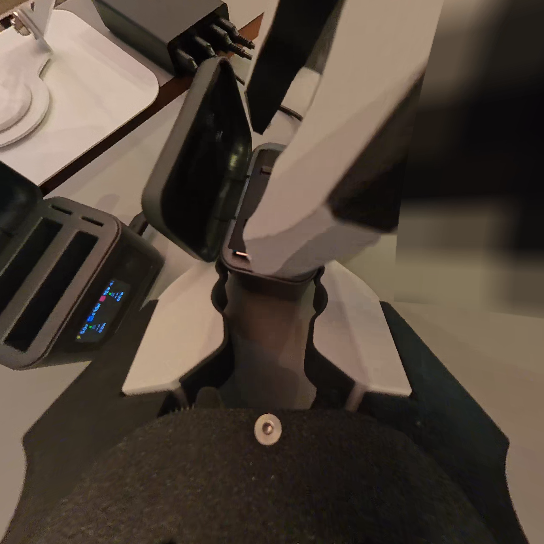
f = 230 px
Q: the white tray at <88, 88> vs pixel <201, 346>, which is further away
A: the white tray at <88, 88>
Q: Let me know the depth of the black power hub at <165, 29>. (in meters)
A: about 0.183 m
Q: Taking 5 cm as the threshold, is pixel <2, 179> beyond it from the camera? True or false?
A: true
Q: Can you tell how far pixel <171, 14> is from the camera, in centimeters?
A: about 18.7 cm
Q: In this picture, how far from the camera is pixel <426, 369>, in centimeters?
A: about 6.6 cm
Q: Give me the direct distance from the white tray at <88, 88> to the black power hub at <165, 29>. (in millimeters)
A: about 81 mm
